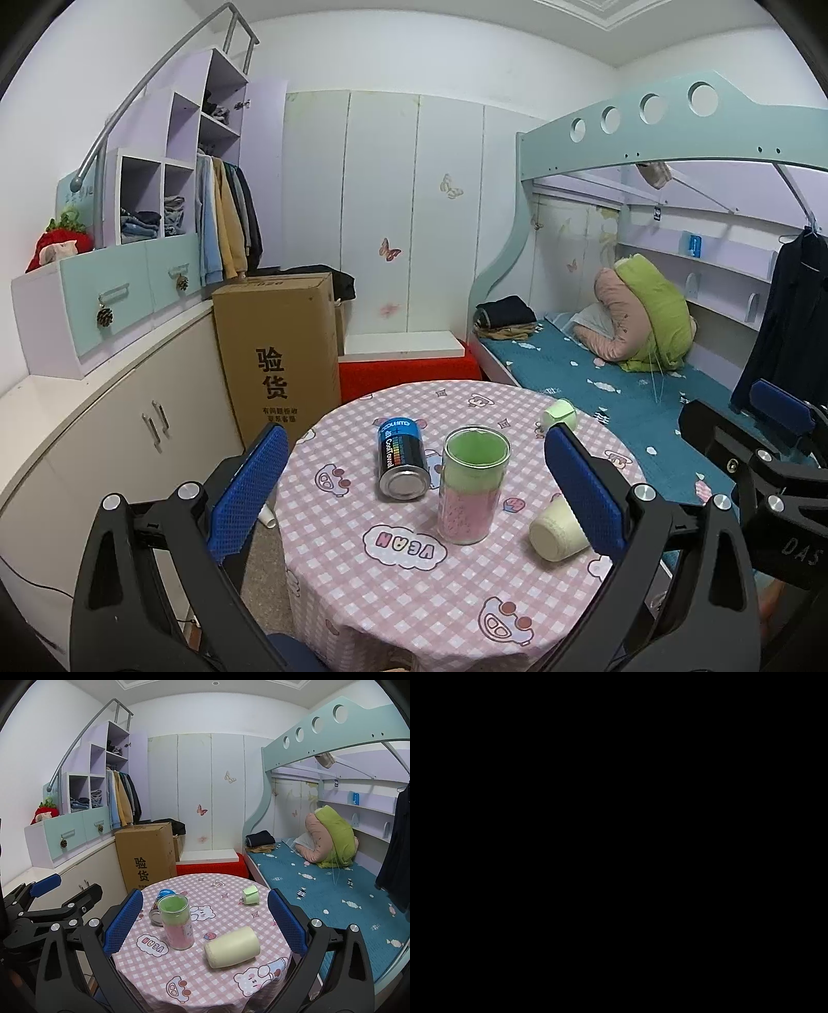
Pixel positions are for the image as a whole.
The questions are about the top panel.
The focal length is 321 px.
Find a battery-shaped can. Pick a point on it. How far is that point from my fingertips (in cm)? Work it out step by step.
Where the fingertips would meet: pixel (413, 420), depth ≈ 13.1 cm
Battery-shaped can: pixel (402, 458), depth ≈ 37.9 cm
Ahead = object depth - fingertip depth = 37.9 - 13.1 = 24.8 cm
Right of the fingertips ≈ -1.5 cm
Down from the fingertips ≈ 11.7 cm
Straight-line distance = √(ahead² + right² + down²) = √(24.8² + (-1.5)² + 11.7²) = 27.5 cm
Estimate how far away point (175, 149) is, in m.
0.889
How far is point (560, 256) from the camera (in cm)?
194.0
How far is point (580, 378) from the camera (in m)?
1.317
